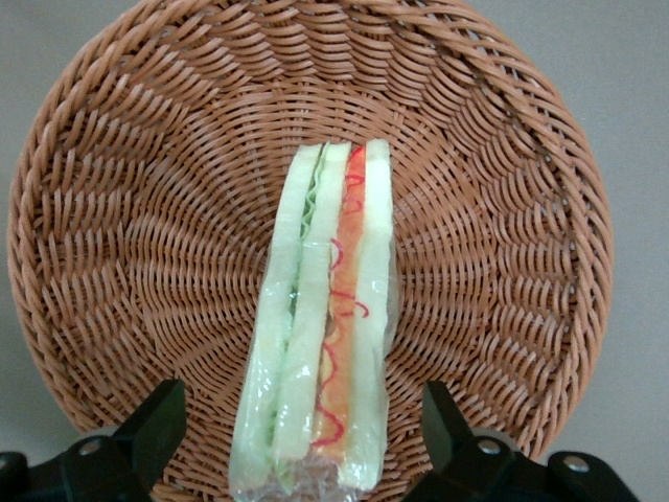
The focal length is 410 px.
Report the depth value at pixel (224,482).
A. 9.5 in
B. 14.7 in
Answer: A.
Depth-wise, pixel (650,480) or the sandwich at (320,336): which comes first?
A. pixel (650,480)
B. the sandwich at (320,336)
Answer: B.
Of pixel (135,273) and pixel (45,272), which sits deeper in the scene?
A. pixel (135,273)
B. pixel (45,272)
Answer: A.
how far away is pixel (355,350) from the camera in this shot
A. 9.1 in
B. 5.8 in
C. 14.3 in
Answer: B.
